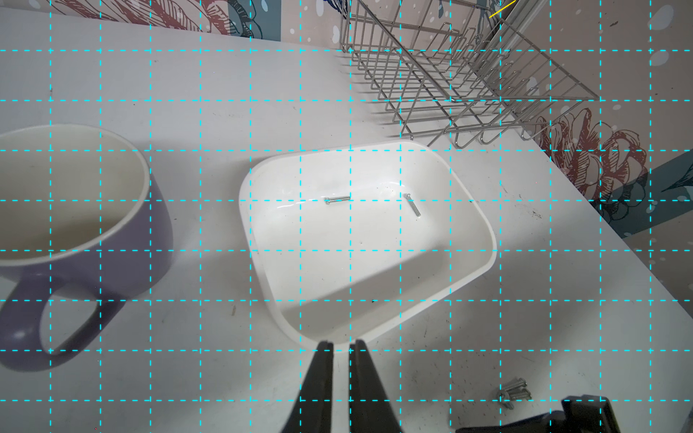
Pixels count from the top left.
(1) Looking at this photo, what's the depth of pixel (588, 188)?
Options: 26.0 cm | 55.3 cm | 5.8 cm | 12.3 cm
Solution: 55.3 cm
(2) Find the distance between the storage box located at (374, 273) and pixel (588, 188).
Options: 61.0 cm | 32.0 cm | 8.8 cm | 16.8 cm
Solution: 61.0 cm
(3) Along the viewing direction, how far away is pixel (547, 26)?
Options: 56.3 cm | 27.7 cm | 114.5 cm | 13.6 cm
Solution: 56.3 cm
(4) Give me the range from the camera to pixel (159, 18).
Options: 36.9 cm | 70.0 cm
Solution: 36.9 cm
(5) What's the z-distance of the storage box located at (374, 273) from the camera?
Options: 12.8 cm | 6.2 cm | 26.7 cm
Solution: 26.7 cm
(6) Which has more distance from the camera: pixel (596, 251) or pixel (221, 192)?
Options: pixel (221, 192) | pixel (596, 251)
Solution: pixel (596, 251)
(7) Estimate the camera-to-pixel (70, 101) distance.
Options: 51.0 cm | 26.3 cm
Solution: 26.3 cm
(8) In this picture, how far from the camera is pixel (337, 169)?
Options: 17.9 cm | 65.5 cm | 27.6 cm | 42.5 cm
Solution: 27.6 cm
